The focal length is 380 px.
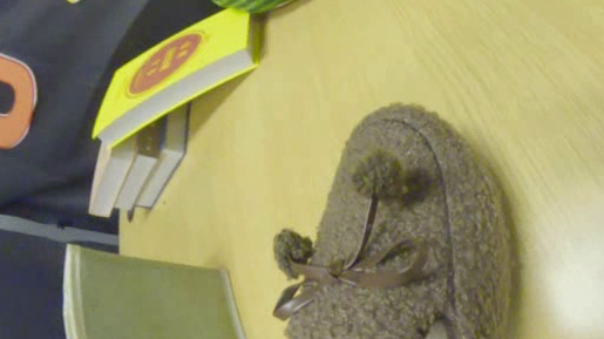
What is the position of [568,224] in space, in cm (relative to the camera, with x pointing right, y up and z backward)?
(12.1, -2.7, -14.4)

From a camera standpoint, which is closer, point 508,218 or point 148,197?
point 508,218

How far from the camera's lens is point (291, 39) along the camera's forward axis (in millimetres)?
489

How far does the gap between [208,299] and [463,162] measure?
297 millimetres

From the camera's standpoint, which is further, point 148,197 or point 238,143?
point 148,197

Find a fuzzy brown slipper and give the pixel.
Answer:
(402, 270)

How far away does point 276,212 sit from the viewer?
1.145ft

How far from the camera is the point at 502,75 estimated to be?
211mm

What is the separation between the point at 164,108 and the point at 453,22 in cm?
42.0

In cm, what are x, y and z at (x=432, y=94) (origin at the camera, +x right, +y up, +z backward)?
(8.5, 6.1, -25.1)

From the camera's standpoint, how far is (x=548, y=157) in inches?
6.54

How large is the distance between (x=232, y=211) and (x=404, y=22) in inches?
10.80

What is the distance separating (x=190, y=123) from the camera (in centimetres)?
68.2

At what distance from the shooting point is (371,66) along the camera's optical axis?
1.058ft

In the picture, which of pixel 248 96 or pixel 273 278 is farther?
pixel 248 96

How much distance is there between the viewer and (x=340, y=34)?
39.4 centimetres

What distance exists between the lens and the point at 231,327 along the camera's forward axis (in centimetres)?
34.3

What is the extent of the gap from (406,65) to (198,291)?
11.57 inches
